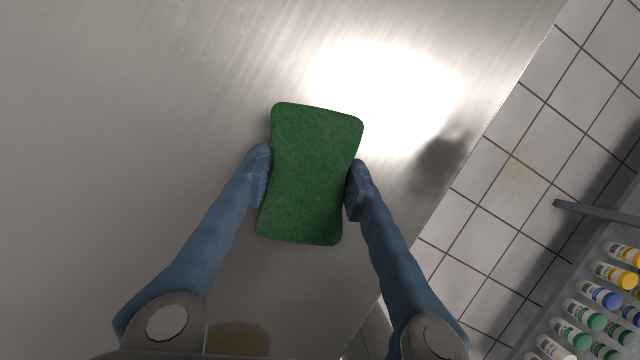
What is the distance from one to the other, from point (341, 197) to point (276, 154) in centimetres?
5.4

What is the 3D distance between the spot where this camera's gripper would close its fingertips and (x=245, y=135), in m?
0.057

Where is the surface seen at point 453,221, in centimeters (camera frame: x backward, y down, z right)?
(-122.2, 21.6, 69.3)

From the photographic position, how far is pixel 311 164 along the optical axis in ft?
0.528

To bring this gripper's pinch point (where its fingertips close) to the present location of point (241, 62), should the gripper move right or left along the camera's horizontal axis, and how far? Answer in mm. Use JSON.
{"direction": "left", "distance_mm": 50}

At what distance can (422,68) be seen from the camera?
19.0 centimetres

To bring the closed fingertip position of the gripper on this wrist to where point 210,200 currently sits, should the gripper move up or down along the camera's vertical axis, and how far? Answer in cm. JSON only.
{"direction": "down", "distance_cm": 2.3}

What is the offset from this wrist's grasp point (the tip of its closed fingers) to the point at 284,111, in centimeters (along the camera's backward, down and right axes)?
(2.3, -3.8, -1.4)

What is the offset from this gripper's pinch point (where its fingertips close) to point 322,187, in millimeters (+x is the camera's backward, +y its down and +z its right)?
(12, 12, 11)

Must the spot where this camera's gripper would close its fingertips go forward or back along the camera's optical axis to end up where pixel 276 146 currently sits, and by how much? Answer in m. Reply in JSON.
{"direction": "back", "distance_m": 0.020}

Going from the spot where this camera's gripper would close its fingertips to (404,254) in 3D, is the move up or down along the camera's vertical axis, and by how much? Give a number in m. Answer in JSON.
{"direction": "down", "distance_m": 0.040}

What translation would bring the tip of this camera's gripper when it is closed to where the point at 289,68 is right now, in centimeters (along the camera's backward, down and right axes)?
(-0.3, -7.9, -1.4)

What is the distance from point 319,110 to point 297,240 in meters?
0.092

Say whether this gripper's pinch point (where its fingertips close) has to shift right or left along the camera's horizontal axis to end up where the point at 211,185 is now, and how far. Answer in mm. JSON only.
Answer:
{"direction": "left", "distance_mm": 78}

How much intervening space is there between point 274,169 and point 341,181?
47 mm

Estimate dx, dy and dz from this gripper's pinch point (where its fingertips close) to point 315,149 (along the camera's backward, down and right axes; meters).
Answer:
(0.017, -0.014, 0.006)

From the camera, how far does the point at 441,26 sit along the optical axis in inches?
7.35

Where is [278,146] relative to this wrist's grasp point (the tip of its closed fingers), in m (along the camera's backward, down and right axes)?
(0.020, -0.016, -0.019)

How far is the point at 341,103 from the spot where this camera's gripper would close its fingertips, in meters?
0.062

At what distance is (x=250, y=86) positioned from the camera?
0.587 ft
